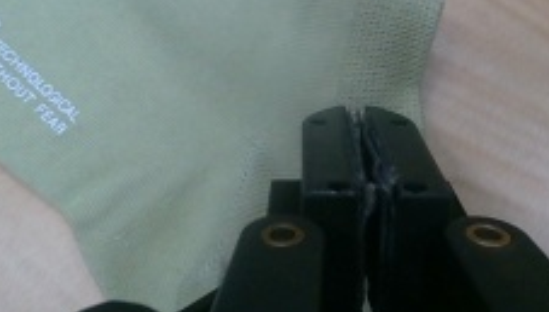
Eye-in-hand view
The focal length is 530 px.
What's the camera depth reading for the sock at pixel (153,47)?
0.127 m

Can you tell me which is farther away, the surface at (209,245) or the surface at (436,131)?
the surface at (436,131)

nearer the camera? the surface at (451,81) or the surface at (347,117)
the surface at (347,117)

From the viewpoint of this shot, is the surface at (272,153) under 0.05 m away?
no

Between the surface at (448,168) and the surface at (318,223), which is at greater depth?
the surface at (448,168)

